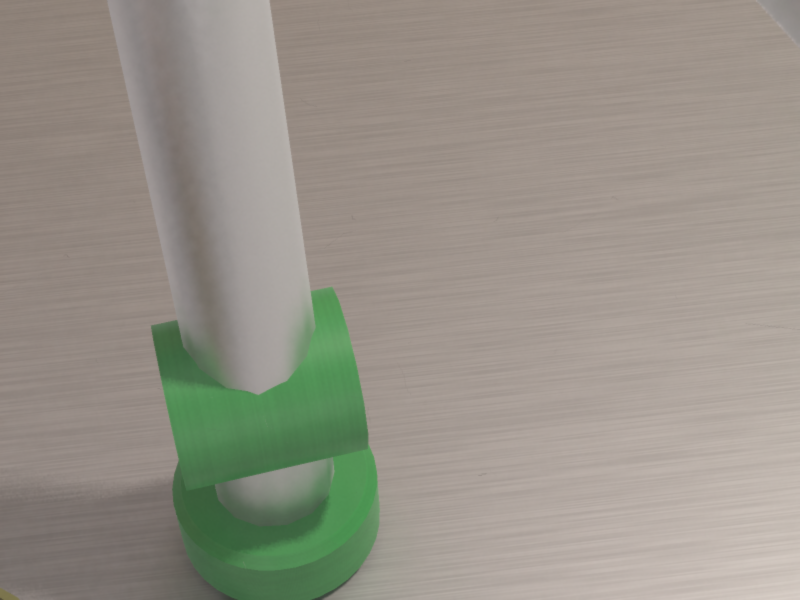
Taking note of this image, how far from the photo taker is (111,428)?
2.175 feet

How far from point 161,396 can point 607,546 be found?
0.20 m

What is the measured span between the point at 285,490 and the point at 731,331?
0.759ft

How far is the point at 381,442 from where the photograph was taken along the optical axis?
0.65 meters

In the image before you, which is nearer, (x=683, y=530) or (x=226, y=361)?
(x=226, y=361)

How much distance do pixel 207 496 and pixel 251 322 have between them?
0.381ft

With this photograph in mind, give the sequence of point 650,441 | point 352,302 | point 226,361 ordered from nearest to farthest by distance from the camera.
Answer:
point 226,361 → point 650,441 → point 352,302

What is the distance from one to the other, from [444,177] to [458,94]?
0.06 meters

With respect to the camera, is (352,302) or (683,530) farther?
(352,302)

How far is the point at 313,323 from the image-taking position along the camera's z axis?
535 millimetres

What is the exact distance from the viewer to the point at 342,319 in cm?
54.0

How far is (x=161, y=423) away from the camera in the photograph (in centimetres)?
66.4

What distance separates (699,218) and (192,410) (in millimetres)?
308

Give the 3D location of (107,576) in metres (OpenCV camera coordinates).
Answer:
(-0.118, 0.111, 0.615)

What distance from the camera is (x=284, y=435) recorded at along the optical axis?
0.54m

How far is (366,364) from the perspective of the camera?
0.68m

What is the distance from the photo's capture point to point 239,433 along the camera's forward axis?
1.738 feet

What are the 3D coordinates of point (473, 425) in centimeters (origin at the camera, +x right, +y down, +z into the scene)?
(3.2, 5.4, 65.8)

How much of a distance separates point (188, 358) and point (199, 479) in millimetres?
44

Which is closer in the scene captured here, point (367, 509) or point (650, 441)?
point (367, 509)

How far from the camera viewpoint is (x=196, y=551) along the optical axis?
59.4 centimetres

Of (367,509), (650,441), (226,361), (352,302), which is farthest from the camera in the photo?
(352,302)

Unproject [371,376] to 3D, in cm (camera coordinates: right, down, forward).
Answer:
(-1.3, 3.4, 67.7)
